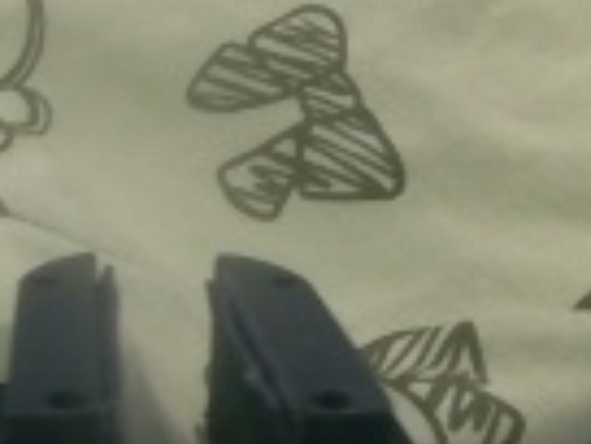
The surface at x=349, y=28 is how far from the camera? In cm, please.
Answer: About 18.4 centimeters.
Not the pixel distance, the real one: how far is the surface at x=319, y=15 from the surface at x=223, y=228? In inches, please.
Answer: About 1.9 inches.
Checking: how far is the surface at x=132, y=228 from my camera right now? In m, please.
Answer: About 0.167 meters.
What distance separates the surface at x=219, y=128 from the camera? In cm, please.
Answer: About 17.7 centimeters.
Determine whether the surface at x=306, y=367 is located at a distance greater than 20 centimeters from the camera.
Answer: Nope.
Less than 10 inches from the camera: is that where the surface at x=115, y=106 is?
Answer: Yep.
